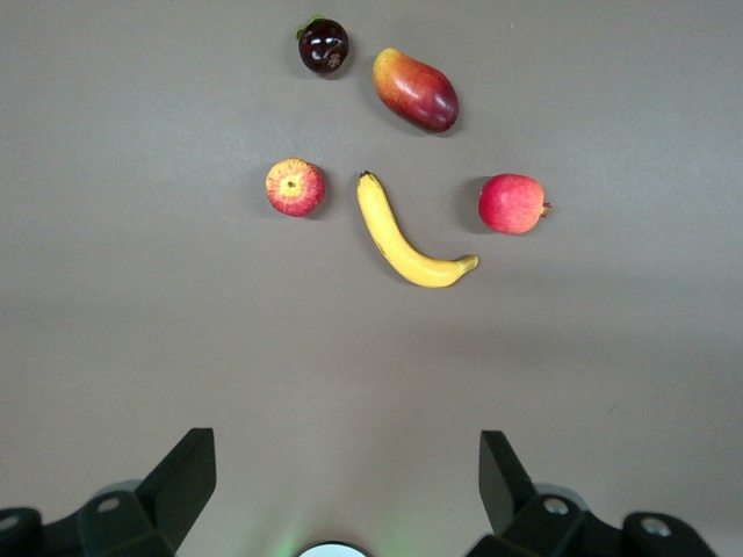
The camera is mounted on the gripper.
Q: Left/right offset of the curved yellow banana with respect to the end effector? Give it in centimeters. Count right as positive.
A: 7
Q: How far do the fingertips need to slide left or right to match up with the red apple at pixel 295,185? Give it in centimeters. Use signs: + is right.
A: -9
Q: Need depth of the red apple at pixel 295,185 from the camera. Give it in centimeters.
A: 54
Q: What forward distance along the tool axis separates the fingertips from the curved yellow banana? Give it in centimeters.
A: 43
Q: What's the vertical misalignment between the gripper heading and the curved yellow banana, seen in the wrist cam? Give it in centimeters. Positive means up.
A: 4
